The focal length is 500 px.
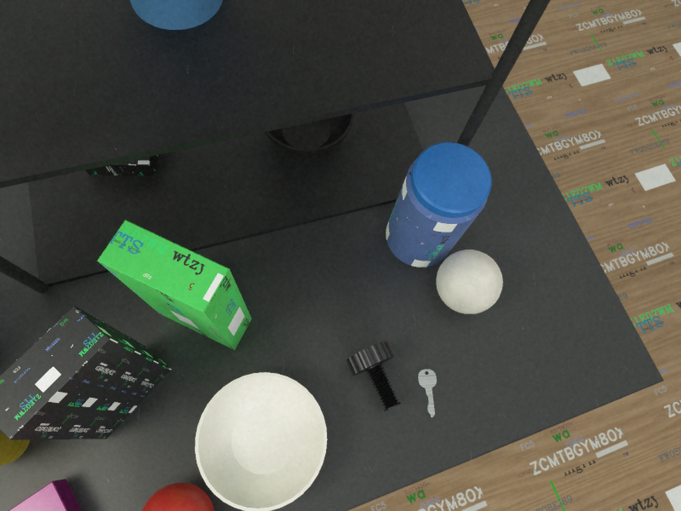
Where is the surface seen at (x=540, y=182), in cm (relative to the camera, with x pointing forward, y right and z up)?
(64.8, 25.9, 9.4)

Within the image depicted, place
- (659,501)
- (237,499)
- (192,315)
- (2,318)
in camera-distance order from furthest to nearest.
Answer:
(659,501) → (2,318) → (237,499) → (192,315)

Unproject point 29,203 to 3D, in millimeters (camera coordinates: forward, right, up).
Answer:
(592, -367, 61)

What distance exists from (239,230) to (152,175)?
127mm

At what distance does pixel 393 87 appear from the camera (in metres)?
0.421

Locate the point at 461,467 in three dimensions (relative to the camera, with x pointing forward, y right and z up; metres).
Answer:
(1.102, 0.267, -0.465)

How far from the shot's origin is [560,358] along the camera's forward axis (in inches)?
22.49

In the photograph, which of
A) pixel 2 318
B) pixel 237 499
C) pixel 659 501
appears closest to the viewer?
pixel 237 499

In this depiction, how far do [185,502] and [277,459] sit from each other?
3.86 inches

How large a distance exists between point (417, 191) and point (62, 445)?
1.426ft

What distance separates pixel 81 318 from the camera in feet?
1.221

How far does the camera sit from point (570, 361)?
0.571 metres

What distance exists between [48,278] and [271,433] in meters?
0.300

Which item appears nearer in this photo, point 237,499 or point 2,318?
point 237,499

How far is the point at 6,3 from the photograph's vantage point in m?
0.423

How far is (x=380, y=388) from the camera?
519mm

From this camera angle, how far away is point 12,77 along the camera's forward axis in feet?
1.311

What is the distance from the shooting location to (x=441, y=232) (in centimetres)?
49.0

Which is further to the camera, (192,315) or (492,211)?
(492,211)

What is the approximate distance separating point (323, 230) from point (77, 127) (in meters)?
0.292

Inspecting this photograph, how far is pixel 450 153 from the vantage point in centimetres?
47.4

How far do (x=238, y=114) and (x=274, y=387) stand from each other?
27.7 cm

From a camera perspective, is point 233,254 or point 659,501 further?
point 659,501
